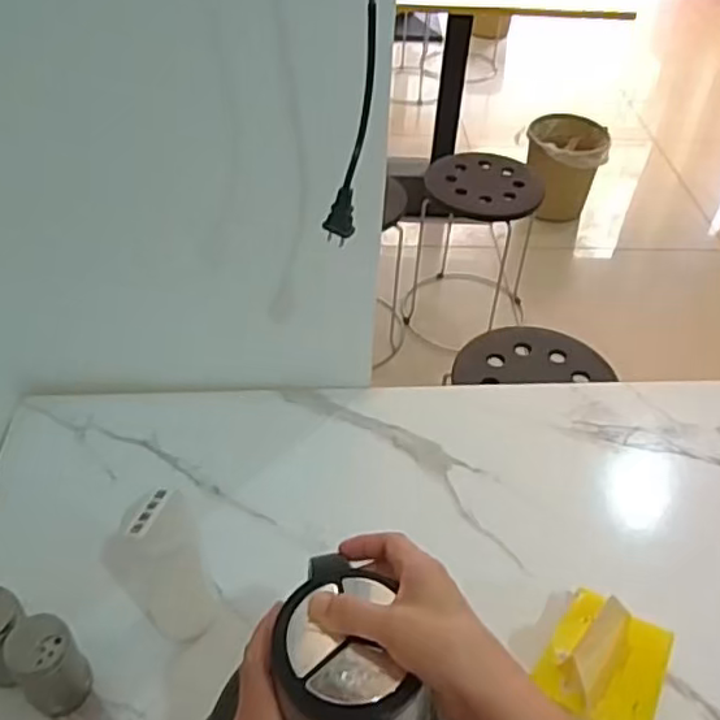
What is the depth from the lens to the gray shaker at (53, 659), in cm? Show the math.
Edge pixels: (20, 619), (74, 711)
Actual size parallel to the image plane ≈ 9.1 cm
Size in pixels = √((74 - 20)² + (711 - 619)²) = 107 px
Focal length ≈ 730 px
Distance from the camera = focal length × actual size / size in pixels = 730 × 9.1 / 107 = 62.1 cm
